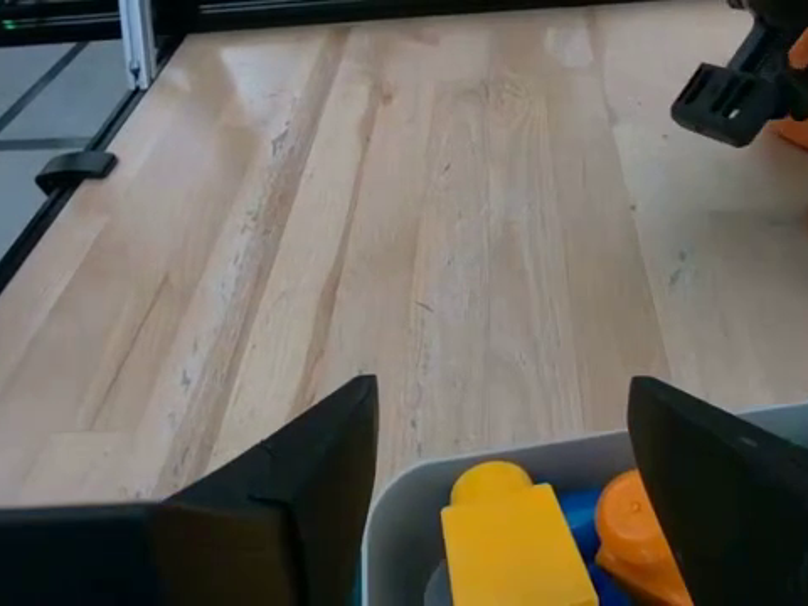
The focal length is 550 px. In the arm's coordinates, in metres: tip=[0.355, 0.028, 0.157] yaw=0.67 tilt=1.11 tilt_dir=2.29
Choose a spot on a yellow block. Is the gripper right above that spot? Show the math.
Yellow block: at (510, 546)
Where the gripper would land: (514, 501)
Gap right in the image ≈ -0.001 m
Gap up in the image ≈ -0.013 m
Image right, in the arm's axes = (cos(yaw), sin(yaw)) = (cos(0.67), sin(0.67)) = (0.784, 0.621)
Image up, in the arm's axes = (-sin(yaw), cos(yaw)) = (-0.621, 0.784)
Move = gap right × image right + gap up × image up = -0.001 × (0.784, 0.621) + (-0.013) × (-0.621, 0.784) = (0.007, -0.011) m
Target = tip + move = (0.355, 0.028) + (0.007, -0.011) = (0.362, 0.017) m
Distance to move = √(0.007² + (-0.011)²) = 0.013 m
Lined up (within 0.02 m)? 0.013 < 0.02, so yes
